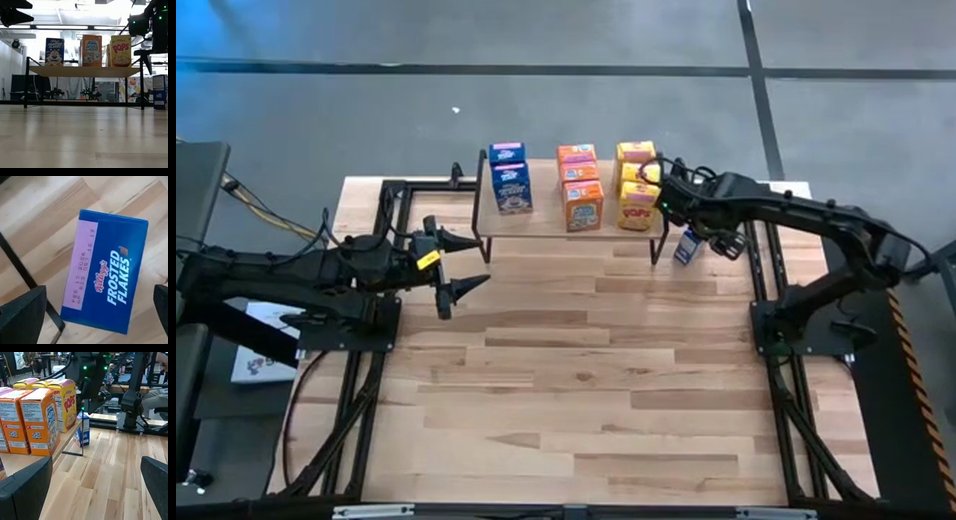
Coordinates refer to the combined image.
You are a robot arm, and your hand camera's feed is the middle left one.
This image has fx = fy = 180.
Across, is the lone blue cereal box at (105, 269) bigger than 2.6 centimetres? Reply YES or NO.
YES
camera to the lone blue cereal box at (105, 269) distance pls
approximately 11.2 centimetres
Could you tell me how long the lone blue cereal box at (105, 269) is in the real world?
approximately 7.0 centimetres
